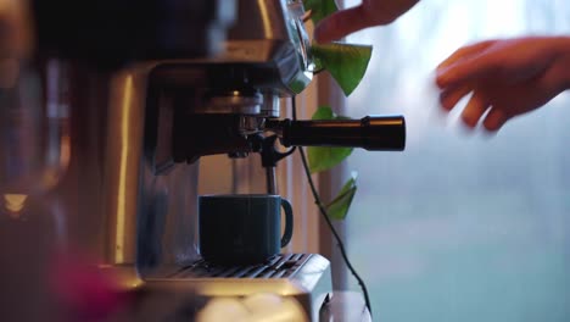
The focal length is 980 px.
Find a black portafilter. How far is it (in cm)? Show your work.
Pixel: (344, 133)
Edge pixels: (266, 127), (404, 134)
Apparent span = √((404 - 266)² + (134 - 127)²) = 138 px
Real span ≈ 13.4 cm
Distance = focal length · real span / apparent span = 980 · 13.4 / 138 = 95.2 cm
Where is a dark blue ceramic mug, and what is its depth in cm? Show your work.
Pixel: (242, 227)
Edge pixels: (200, 232), (292, 222)
Apparent span = √((292 - 200)² + (232 - 222)²) = 93 px
Real span ≈ 9.5 cm
Distance = focal length · real span / apparent span = 980 · 9.5 / 93 = 100.1 cm
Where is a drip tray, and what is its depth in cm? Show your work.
Pixel: (250, 270)
Edge pixels: (171, 276), (308, 259)
Apparent span = √((308 - 171)² + (276 - 259)²) = 138 px
Real span ≈ 13.8 cm
Distance = focal length · real span / apparent span = 980 · 13.8 / 138 = 98.0 cm
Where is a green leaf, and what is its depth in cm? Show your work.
Pixel: (325, 153)
Edge pixels: (324, 170), (328, 106)
Apparent span = √((328 - 324)² + (170 - 106)²) = 64 px
Real span ≈ 8.7 cm
Distance = focal length · real span / apparent span = 980 · 8.7 / 64 = 133.2 cm
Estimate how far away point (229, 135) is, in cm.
96.5
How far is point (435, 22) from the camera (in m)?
1.506
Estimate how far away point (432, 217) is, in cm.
151.9
